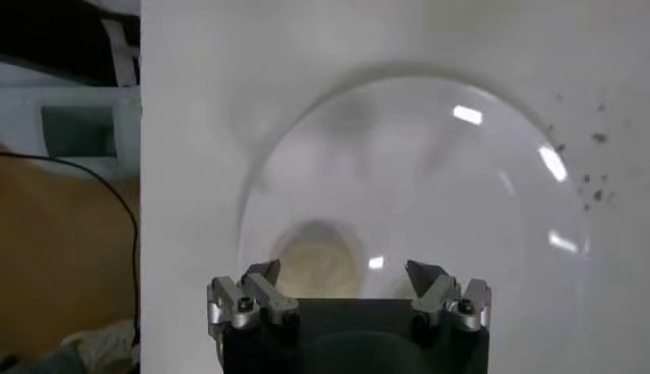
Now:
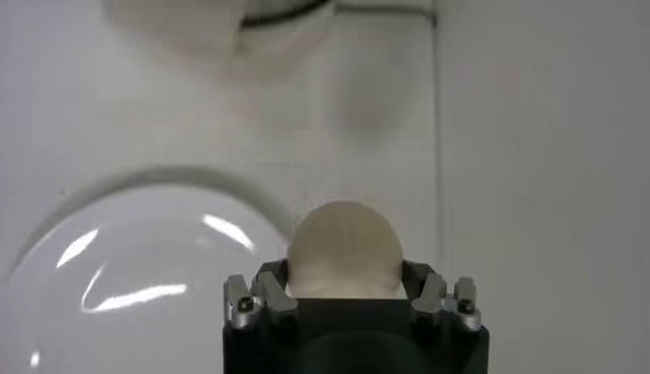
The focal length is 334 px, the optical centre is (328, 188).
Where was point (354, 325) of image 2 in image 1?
on the gripper
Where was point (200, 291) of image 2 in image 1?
[435, 221]
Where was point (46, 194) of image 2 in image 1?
[270, 105]
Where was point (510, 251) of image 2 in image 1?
out of view
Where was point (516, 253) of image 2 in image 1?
out of view
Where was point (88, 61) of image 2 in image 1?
out of view
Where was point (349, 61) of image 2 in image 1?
out of view
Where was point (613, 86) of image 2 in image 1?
out of view
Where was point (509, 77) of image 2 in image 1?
out of view
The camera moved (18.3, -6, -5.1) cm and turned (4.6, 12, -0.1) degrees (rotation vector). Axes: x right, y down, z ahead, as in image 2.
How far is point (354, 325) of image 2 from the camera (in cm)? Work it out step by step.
Match in image 1: it moves with the camera, so can't triangulate
Estimated depth: about 14.3 cm
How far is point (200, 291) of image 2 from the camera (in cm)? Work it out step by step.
Match in image 1: (435, 221)
Lens distortion: small
Without the rotation = (435, 221) rotated by (-4.6, -12, 0.1) degrees = (362, 247)
Shift in x = 362 - 200 = 162 px
Pixels from centre = 362 - 328 = 34 px
Depth = (focal length * move right - pixels from centre * move ahead) / shift = (334 * 18.3 - 34 * (-5.1)) / 162 = (6112.2 - (-173.4)) / 162 = 6285.6 / 162 = 38.8 cm
